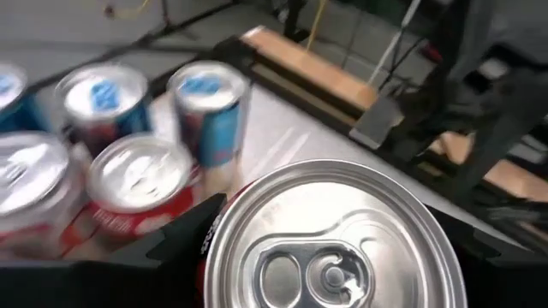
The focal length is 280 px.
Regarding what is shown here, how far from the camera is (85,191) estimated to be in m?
0.162

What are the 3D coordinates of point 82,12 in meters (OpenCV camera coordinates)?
(-1.385, -1.033, 1.960)

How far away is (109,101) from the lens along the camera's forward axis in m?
0.179

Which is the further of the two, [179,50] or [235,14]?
[235,14]

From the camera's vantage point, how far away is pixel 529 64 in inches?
6.47

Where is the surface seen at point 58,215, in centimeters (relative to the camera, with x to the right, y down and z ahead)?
(-11.5, 3.1, 14.5)

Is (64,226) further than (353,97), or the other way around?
(353,97)

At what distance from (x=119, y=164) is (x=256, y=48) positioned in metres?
0.449

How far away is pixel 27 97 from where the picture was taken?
0.559 feet

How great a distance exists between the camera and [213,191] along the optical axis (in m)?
0.261

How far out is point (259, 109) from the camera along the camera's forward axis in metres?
0.453

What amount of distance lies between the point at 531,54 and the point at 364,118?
30.1cm

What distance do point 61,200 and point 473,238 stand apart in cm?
18.1

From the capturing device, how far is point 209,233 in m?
0.077

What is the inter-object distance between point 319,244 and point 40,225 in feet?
0.482

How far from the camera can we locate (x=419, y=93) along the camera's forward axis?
385mm

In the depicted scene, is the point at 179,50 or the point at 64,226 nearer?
the point at 64,226

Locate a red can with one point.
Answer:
(330, 244)
